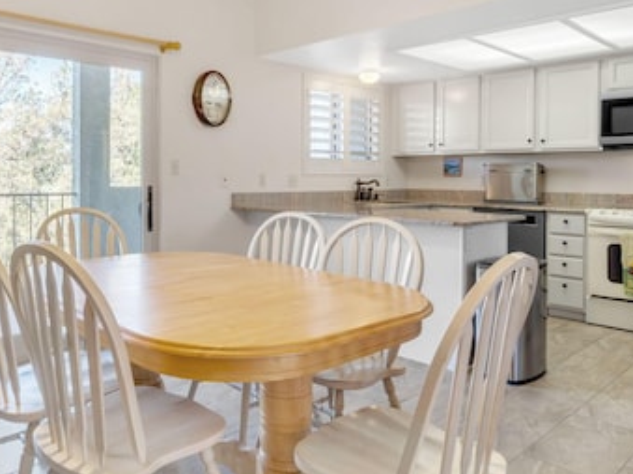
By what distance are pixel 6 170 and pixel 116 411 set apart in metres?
2.02

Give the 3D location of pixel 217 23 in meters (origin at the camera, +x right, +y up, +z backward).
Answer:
(-0.74, 1.60, -3.85)

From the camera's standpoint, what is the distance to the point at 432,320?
3.49 meters

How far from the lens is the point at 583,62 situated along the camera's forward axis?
4.57 metres

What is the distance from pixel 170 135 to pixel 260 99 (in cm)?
92

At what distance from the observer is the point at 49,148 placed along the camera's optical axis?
3.04 meters

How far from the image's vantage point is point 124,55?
334cm

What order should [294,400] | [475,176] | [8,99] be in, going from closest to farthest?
[294,400], [8,99], [475,176]

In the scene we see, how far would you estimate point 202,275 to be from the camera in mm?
1990

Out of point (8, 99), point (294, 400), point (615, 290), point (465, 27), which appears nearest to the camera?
point (294, 400)

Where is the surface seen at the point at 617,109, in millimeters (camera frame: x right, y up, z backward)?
(2265, 1007, -4467)

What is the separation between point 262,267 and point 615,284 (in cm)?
320

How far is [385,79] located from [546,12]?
2247 millimetres

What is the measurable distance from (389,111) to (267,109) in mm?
1790

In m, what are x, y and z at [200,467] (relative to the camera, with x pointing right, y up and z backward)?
(-0.45, -0.86, -2.09)

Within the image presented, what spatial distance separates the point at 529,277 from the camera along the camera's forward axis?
131cm

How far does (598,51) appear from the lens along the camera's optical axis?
4.30 metres

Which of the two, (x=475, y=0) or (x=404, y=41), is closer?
(x=475, y=0)

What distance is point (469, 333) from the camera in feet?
3.74

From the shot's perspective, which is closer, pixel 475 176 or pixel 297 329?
pixel 297 329

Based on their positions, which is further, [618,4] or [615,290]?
[615,290]

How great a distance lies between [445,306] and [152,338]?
2355 millimetres

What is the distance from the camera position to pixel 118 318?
1388mm
